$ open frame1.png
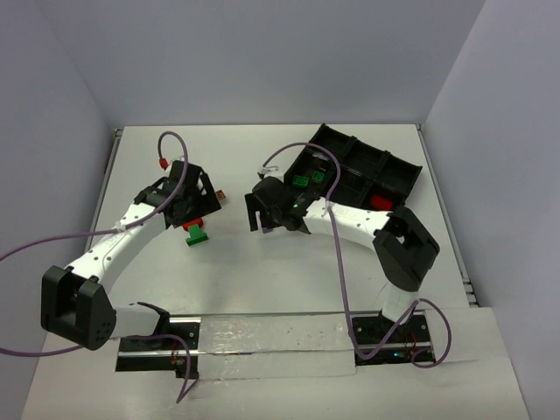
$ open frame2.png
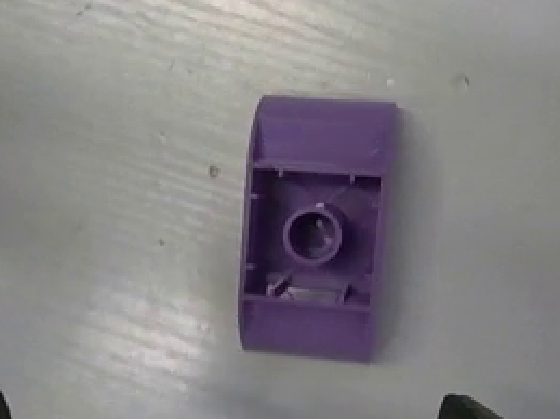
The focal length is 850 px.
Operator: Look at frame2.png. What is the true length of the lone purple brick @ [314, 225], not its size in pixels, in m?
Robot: 0.059 meters.
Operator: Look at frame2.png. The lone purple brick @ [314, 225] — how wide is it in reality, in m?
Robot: 0.031 meters.
